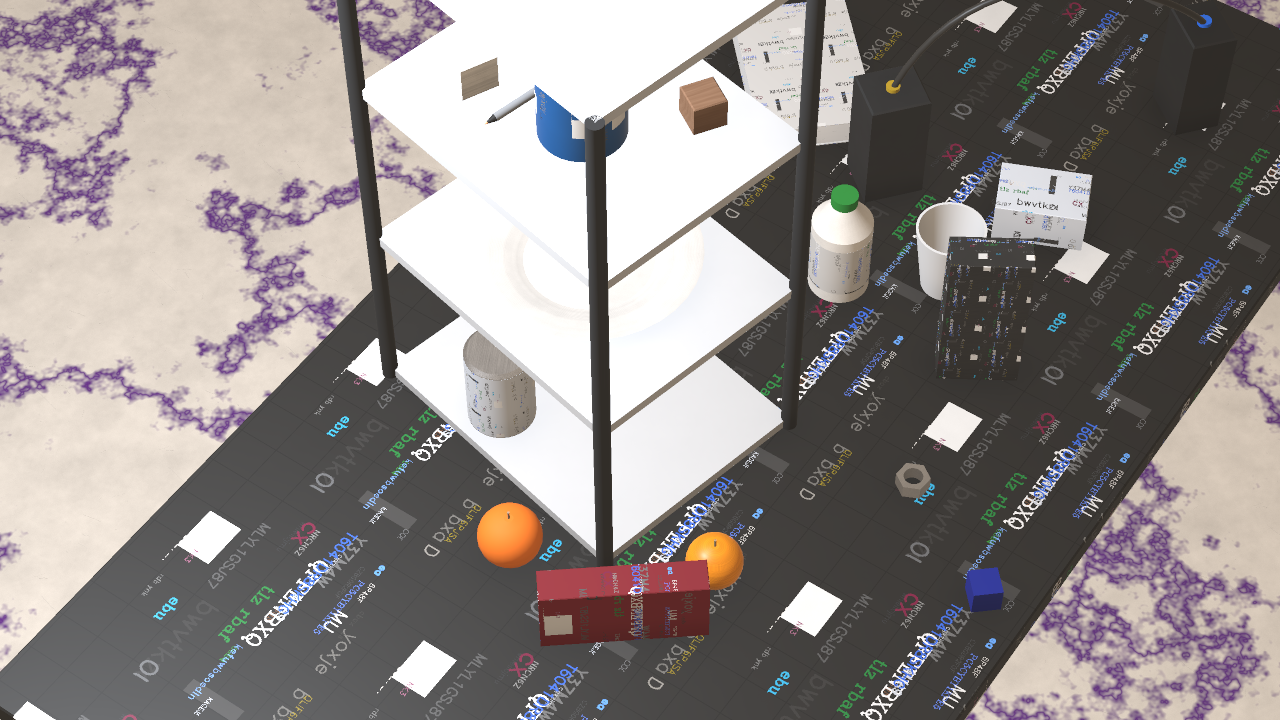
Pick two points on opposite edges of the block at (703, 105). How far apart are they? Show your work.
Actual span: about 4.6 cm
Endpoints: (696, 82), (710, 129)
Apparent span = sqrt((710 - 696)^2 + (129 - 82)^2) = 49 px
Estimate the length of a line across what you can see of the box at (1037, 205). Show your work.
Actual span: about 10.3 cm
Endpoints: (996, 199), (1087, 213)
Apparent span = sqrt((1087 - 996)^2 + (213 - 199)^2) = 92 px
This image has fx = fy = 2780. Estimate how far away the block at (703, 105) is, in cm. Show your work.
Distance = focal length * actual span / apparent span = 2780 * 4.6 / 49 = 261.0 cm
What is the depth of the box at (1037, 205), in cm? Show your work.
Distance = focal length * actual span / apparent span = 2780 * 10.3 / 92 = 311.2 cm
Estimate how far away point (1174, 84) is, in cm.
323.6
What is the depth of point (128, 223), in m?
4.168
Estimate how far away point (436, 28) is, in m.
4.419
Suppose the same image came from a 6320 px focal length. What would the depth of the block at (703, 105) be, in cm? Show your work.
Distance = focal length * actual span / apparent span = 6320 * 4.6 / 49 = 593.3 cm
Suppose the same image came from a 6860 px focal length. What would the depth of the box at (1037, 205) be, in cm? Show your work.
Distance = focal length * actual span / apparent span = 6860 * 10.3 / 92 = 768.0 cm
